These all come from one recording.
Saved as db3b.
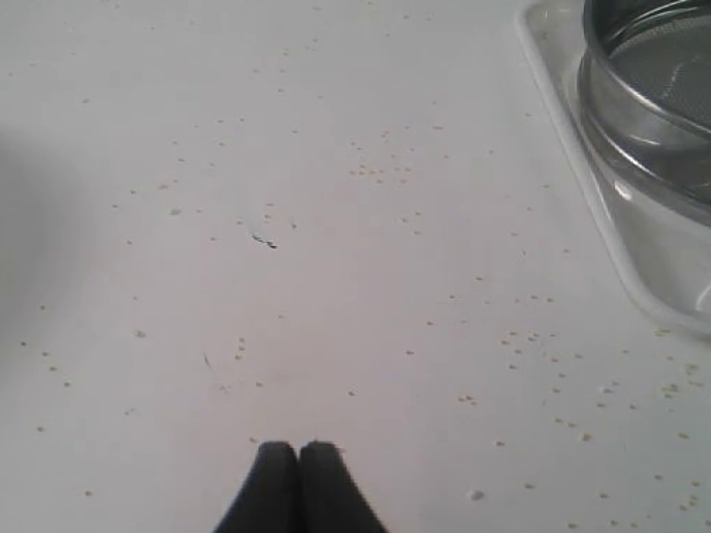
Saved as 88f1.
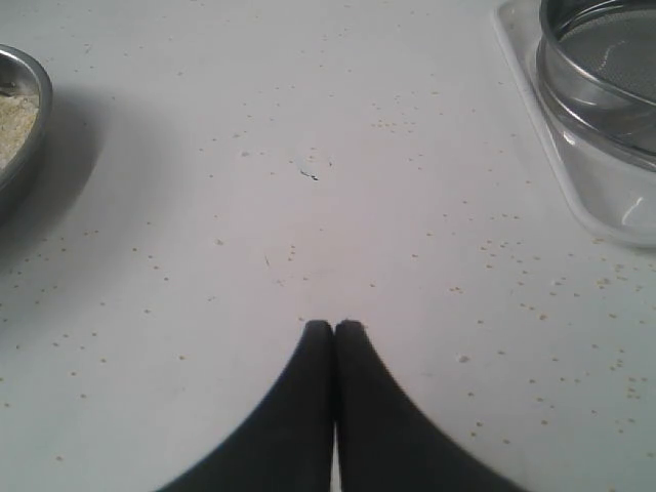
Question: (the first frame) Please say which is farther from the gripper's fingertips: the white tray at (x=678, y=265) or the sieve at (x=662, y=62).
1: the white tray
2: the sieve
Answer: 2

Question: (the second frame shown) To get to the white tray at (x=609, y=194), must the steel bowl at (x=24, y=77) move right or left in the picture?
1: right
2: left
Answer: 1

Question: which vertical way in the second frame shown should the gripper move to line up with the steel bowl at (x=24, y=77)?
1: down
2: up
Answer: 2

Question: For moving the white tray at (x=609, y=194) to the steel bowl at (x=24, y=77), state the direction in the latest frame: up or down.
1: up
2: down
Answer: 1

